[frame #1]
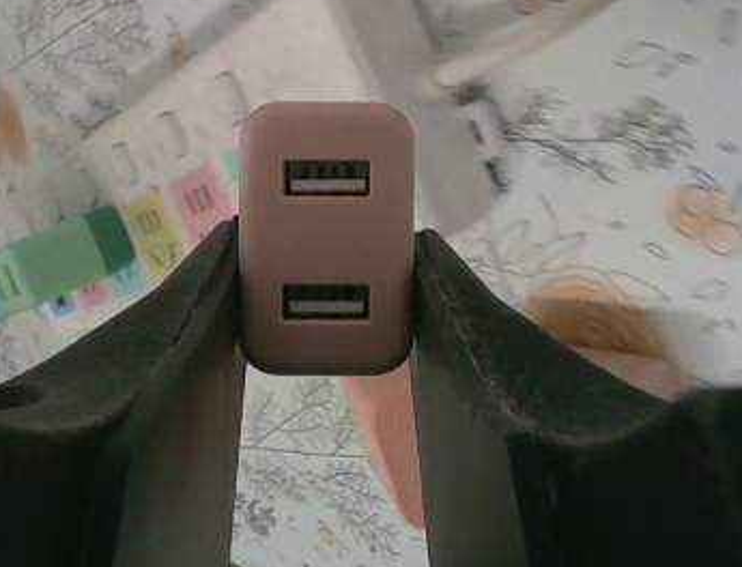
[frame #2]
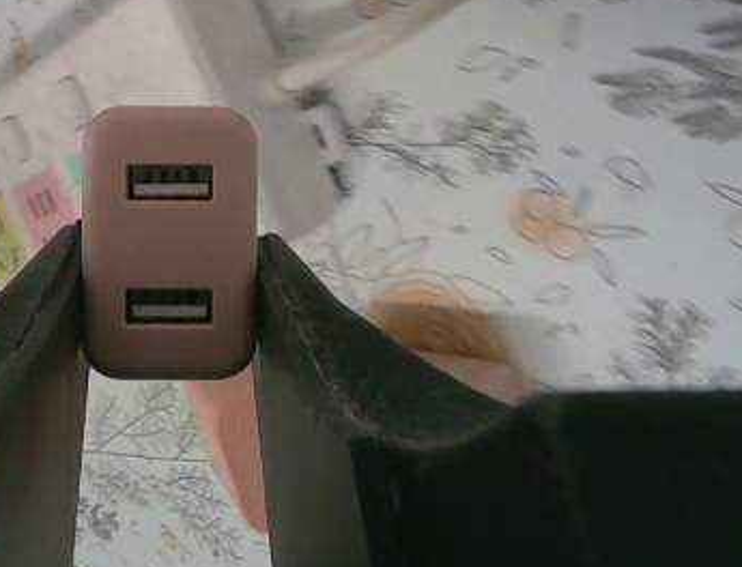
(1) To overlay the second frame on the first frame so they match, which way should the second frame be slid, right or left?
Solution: right
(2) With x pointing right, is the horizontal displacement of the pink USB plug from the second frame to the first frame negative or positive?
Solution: positive
